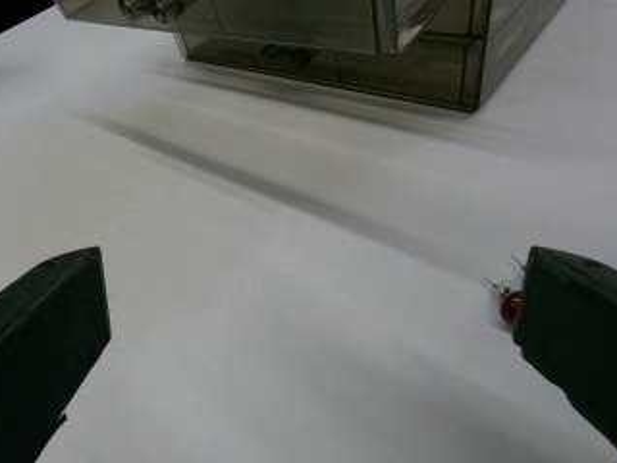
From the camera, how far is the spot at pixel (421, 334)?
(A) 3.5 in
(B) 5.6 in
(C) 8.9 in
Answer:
(B)
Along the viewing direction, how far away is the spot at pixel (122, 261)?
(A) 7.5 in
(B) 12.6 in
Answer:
(A)
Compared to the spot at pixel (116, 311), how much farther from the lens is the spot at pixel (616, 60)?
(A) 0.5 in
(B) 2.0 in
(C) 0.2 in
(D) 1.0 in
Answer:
(B)
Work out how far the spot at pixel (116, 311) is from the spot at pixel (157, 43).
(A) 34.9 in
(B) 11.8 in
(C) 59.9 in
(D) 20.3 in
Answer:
(B)
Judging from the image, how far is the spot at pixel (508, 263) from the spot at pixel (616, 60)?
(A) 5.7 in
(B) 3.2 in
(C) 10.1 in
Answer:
(A)
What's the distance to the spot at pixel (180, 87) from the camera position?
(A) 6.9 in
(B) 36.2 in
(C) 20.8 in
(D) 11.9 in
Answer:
(D)
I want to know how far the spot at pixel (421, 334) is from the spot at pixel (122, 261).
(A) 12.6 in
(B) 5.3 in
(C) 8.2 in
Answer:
(B)
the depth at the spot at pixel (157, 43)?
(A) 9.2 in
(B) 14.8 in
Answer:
(B)
